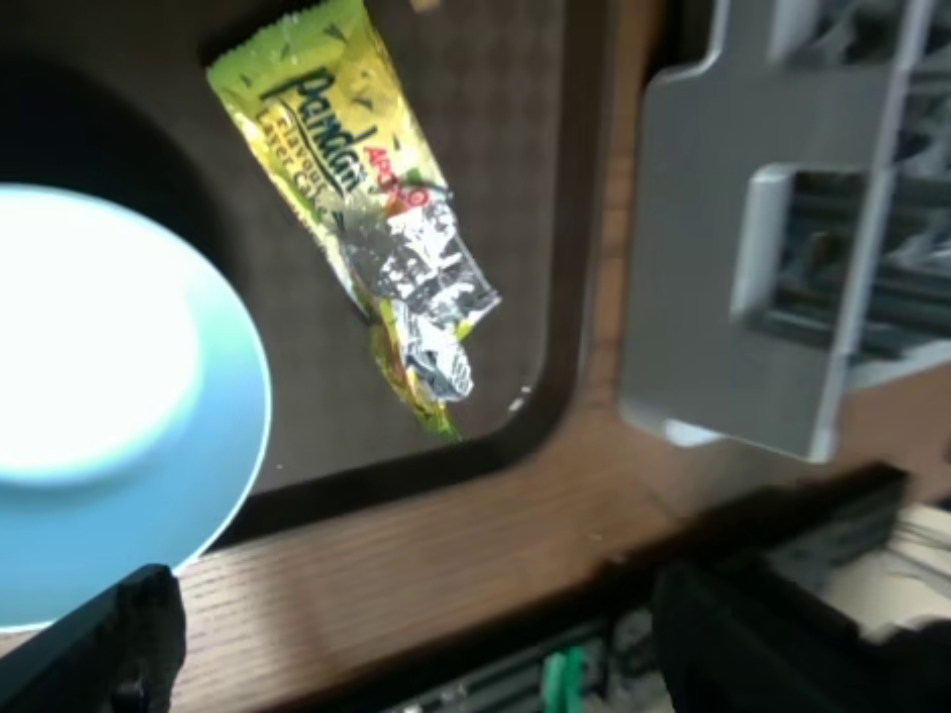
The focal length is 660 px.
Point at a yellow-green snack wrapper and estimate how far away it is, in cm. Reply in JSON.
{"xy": [301, 81], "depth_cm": 20.4}
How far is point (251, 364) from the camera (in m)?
0.186
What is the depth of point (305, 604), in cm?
28.2
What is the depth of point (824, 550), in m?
0.436
